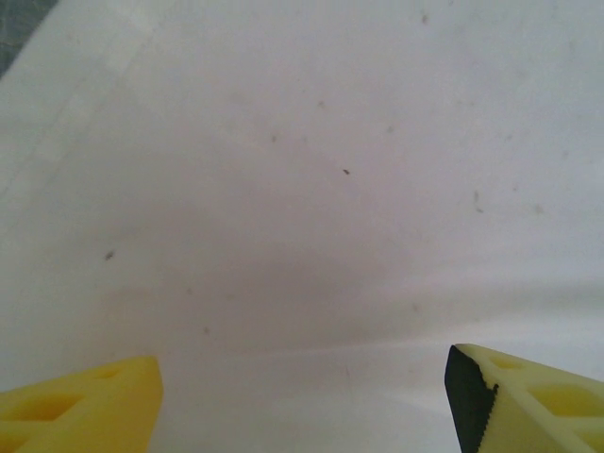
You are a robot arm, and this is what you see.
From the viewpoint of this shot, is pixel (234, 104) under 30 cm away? Yes
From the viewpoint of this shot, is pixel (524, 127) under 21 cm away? Yes
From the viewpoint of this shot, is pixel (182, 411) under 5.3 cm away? No
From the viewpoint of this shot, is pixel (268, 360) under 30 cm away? Yes
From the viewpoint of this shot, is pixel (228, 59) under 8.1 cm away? No
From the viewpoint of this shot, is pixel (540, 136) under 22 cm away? Yes
